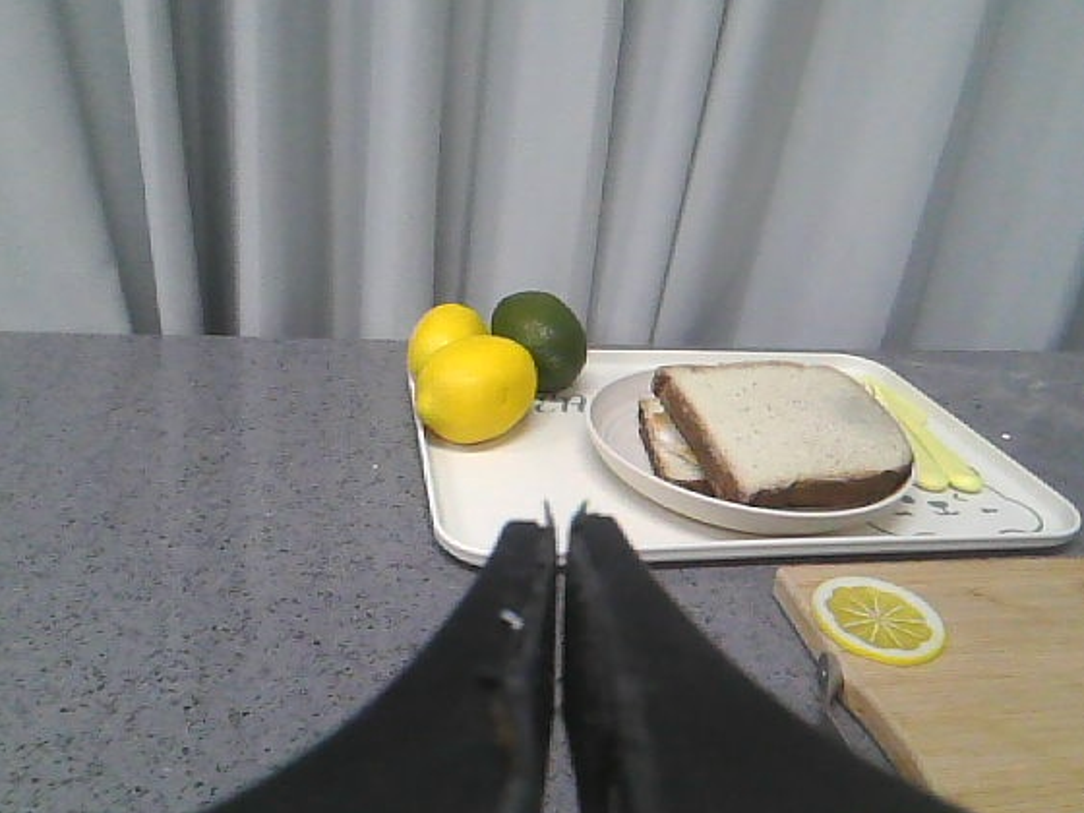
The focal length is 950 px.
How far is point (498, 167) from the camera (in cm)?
72.1
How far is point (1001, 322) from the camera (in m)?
0.89
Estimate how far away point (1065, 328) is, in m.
0.89
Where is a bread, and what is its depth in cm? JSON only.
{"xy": [781, 434], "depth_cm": 53.4}
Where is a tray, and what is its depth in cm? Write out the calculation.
Pixel: (544, 467)
Opposite edges: (423, 458), (1003, 453)
Size in pixels = √((1003 − 423)² + (458 − 453)²) = 580 px
Real size ≈ 37.1 cm
Distance from the camera = focal length × real size / size in pixels = 950 × 37.1 / 580 = 60.8 cm
